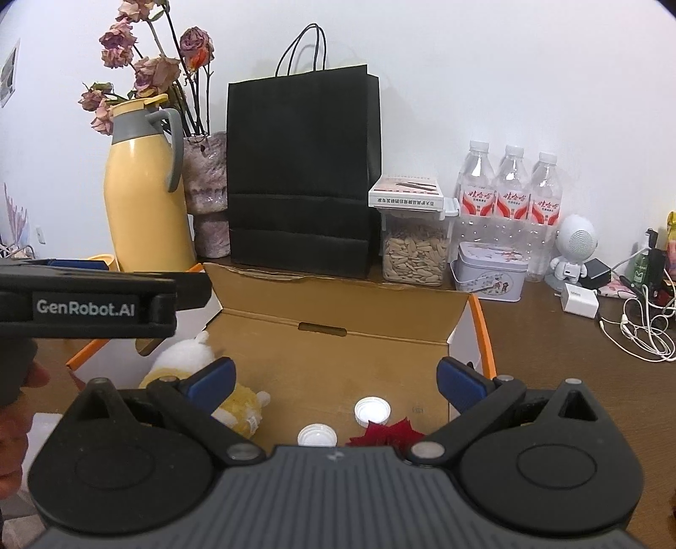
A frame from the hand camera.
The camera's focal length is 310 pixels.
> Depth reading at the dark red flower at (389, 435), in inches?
Approximately 8.1 in.
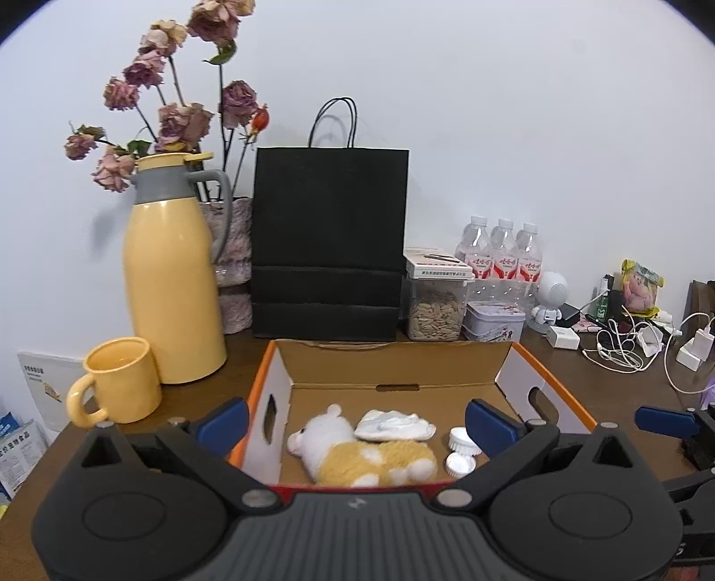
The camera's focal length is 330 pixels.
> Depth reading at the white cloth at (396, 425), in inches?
Approximately 11.9 in.
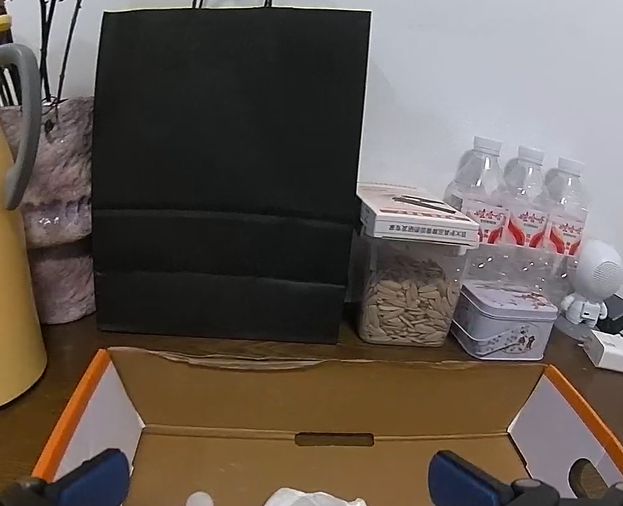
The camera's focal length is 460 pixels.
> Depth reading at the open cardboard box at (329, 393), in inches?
Approximately 12.0 in.
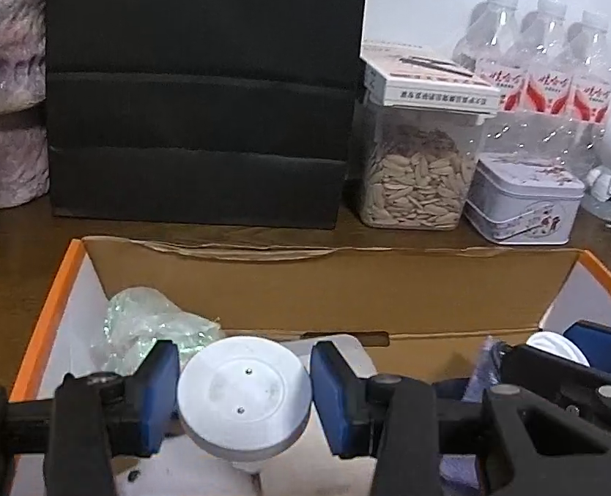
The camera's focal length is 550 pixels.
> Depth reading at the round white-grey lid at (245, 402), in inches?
Approximately 5.2 in.
